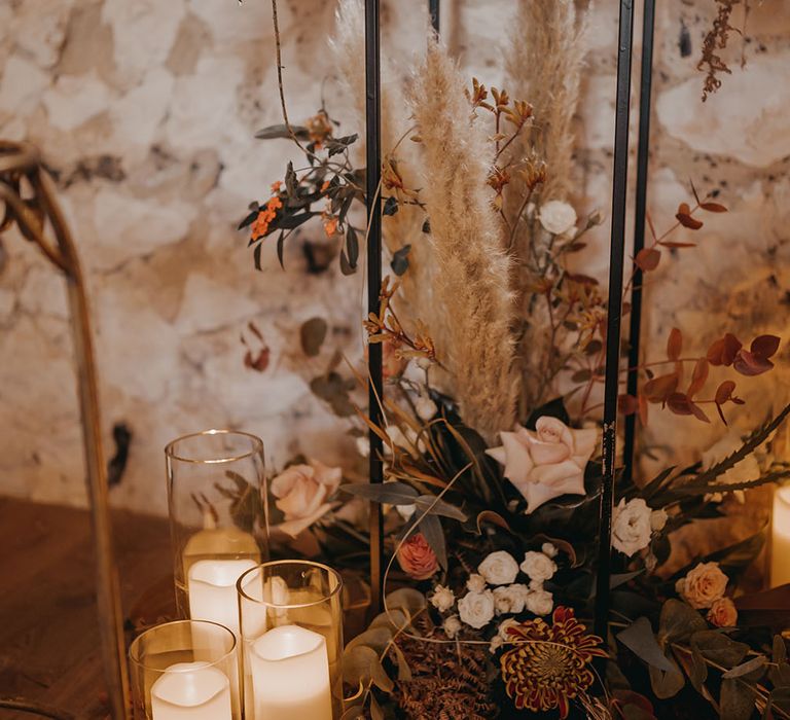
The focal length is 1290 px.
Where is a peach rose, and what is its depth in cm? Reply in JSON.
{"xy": [545, 460], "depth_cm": 126.8}
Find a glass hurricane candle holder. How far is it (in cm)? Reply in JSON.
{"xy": [216, 520], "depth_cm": 132.2}
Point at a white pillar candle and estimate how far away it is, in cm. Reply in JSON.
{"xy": [290, 675], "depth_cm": 117.7}
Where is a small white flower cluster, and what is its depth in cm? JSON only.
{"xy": [499, 591], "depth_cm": 125.4}
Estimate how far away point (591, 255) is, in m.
1.484
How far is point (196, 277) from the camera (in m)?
1.679
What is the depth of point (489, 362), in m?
1.268
